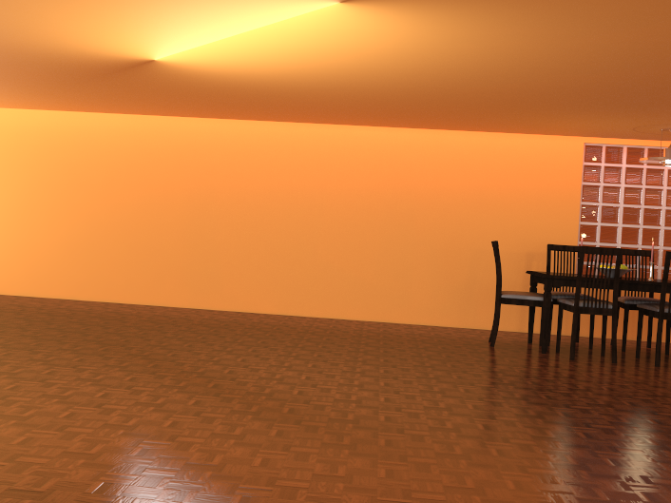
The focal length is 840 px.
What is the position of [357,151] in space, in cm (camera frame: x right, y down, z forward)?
(20, -91, 767)

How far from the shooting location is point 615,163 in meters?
7.56

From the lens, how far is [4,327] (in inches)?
223

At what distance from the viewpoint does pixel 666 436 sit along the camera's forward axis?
3709 mm

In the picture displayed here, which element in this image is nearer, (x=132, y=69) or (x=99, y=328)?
(x=132, y=69)

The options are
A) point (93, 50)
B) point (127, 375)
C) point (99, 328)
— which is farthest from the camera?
point (99, 328)

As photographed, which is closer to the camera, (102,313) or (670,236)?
(102,313)

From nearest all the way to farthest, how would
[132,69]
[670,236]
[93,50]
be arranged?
1. [93,50]
2. [132,69]
3. [670,236]

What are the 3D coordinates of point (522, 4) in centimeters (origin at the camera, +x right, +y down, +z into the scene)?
(72, -96, 328)

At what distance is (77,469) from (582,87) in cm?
362

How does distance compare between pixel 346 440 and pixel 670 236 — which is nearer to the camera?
pixel 346 440

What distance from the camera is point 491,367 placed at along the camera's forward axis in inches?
212

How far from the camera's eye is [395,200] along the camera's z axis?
25.1 ft

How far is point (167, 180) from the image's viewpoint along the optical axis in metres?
7.76

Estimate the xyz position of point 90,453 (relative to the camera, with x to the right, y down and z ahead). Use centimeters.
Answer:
(-82, 68, 281)

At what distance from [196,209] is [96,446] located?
4999mm

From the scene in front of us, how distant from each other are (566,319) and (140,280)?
3894 mm

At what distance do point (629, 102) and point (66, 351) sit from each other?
12.3 ft

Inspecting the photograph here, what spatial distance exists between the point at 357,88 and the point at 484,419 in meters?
2.46

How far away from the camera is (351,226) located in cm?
768

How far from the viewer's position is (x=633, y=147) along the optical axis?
24.8ft

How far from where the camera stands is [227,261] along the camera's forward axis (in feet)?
25.4

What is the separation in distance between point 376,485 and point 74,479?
0.93 m
